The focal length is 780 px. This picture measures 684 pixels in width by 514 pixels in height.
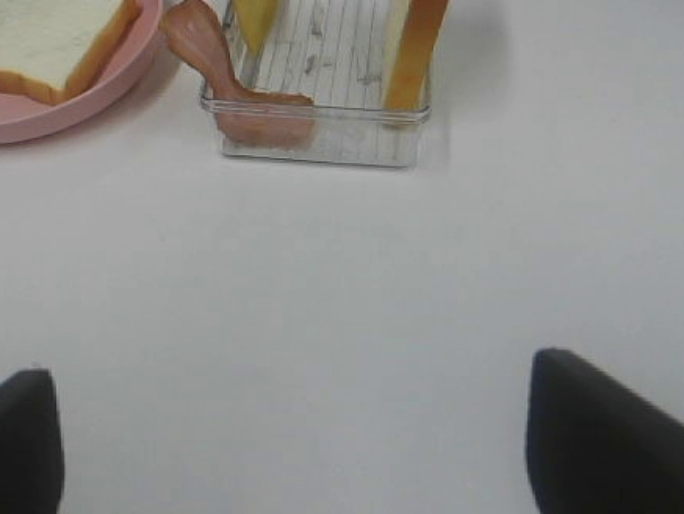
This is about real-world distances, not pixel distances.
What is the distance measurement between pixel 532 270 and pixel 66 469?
0.254 meters

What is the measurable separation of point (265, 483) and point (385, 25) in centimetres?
33.6

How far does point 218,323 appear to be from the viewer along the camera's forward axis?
405 millimetres

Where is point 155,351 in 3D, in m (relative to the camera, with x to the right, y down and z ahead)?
(-0.094, 0.048, 0.394)

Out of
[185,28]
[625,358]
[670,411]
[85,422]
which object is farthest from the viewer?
[185,28]

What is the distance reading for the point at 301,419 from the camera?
14.75 inches

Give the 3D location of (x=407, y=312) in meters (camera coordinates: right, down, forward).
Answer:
(0.034, 0.028, 0.411)

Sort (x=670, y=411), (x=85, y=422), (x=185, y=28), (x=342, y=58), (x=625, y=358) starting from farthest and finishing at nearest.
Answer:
(x=342, y=58) > (x=185, y=28) > (x=625, y=358) > (x=85, y=422) > (x=670, y=411)

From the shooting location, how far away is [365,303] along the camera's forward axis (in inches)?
16.28

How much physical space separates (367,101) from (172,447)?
0.255 m

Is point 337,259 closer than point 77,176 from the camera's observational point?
Yes

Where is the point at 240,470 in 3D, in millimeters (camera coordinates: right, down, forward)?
(-46, 96, 359)

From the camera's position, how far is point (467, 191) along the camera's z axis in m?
0.461

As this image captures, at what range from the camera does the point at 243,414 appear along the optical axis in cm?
37.5

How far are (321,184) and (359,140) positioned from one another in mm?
34

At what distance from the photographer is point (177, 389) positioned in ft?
1.254

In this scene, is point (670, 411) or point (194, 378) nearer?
point (670, 411)

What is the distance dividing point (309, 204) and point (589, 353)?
16.8 centimetres

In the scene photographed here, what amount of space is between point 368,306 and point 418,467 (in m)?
0.087

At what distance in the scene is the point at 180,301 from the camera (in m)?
0.412

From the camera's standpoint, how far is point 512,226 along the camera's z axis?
44.6 cm

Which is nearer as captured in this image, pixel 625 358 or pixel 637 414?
pixel 637 414

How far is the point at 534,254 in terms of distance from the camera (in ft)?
1.425
